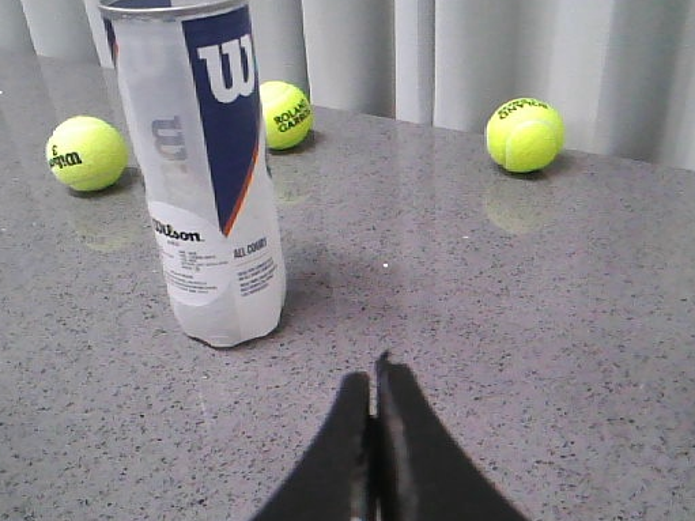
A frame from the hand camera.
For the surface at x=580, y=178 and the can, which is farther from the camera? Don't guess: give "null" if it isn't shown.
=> the surface at x=580, y=178
